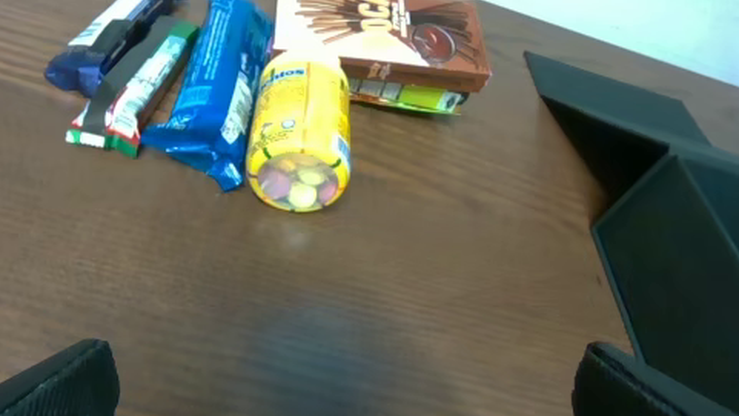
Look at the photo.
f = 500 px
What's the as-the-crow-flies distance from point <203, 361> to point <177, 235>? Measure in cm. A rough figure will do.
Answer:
7
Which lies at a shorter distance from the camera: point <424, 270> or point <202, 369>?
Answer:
point <202, 369>
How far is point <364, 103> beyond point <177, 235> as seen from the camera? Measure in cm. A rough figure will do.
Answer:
13
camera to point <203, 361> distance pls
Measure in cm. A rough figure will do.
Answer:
22
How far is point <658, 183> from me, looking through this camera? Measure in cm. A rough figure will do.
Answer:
33
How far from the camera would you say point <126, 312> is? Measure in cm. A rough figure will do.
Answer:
22
